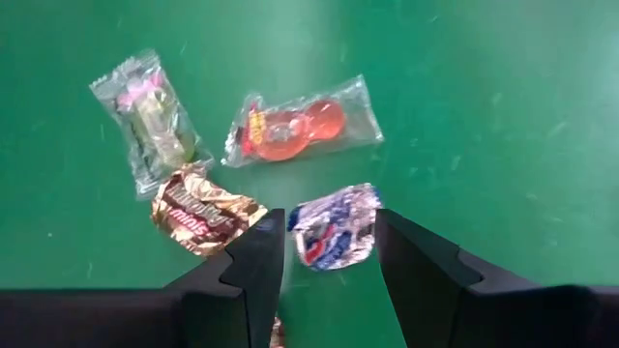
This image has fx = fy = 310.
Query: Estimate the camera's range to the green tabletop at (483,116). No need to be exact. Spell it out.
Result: six inches
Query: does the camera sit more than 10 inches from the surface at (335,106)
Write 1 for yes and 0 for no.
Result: 0
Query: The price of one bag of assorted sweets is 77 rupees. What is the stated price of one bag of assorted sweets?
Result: 77 rupees.
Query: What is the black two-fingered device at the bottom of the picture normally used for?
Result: Grasping and holding objects.
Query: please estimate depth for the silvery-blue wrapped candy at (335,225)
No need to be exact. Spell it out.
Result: five inches
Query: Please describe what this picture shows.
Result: Several wrapped items that look like candies lie on a green surface, with the black fingers of a gripper positioned around one of them.
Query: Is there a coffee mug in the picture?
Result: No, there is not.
